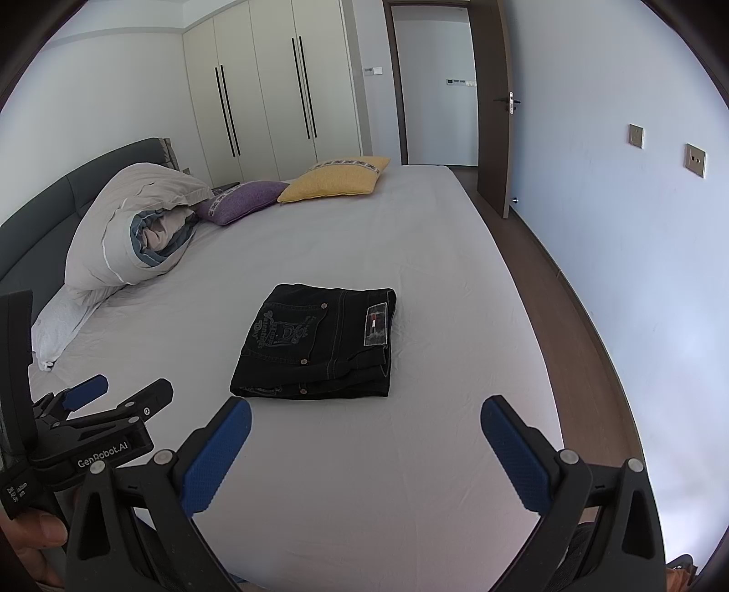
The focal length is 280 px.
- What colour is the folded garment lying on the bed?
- The folded garment is black.
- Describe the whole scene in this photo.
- A bedroom is seen from behind a gripper whose jaws are open over a large bed with a folded garment in the middle. Rolled bedding and two pillows lie towards the far side, near the headboard. A tall wardrobe and an open door are in the background.
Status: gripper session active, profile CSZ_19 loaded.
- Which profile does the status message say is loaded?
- The loaded profile is CSZ_19.
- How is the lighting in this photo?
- Soft, slightly dim indoor light
- Tell me which of the point at x=193, y=354 and the point at x=291, y=131 sits nearer to the lens. Reply in plain English.
- Of the point at x=193, y=354 and the point at x=291, y=131, the shallower in depth is the point at x=193, y=354.
- Camera distance of the wardrobe near x=268, y=91? Give it in m. Reply in plain English.
- The scene depth at the wardrobe near x=268, y=91 is 1.80 m.
